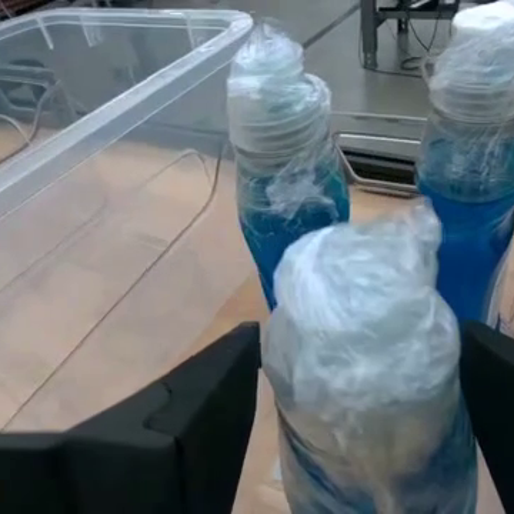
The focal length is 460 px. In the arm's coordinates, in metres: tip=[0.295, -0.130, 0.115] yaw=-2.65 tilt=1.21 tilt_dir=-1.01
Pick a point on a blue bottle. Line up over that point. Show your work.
Blue bottle: at (371, 359)
Where the gripper would land: (353, 337)
Gap right in the picture ≈ 0.004 m
Gap up in the picture ≈ -0.017 m
Picture right, in the arm's axes = (cos(yaw), sin(yaw)) = (cos(-2.65), sin(-2.65)) = (-0.882, -0.472)
Picture up, in the arm's axes = (-sin(yaw), cos(yaw)) = (0.472, -0.882)
Move = gap right · picture right + gap up · picture up = 0.004 · (-0.882, -0.472) + (-0.017) · (0.472, -0.882) = (-0.012, 0.013) m
Goal = tip + move = (0.295, -0.130) + (-0.012, 0.013) = (0.283, -0.117) m
Length of the move = √((-0.012)² + 0.013²) = 0.018 m
Lined up to begin with (within 0.02 m)? 0.018 < 0.02, so yes
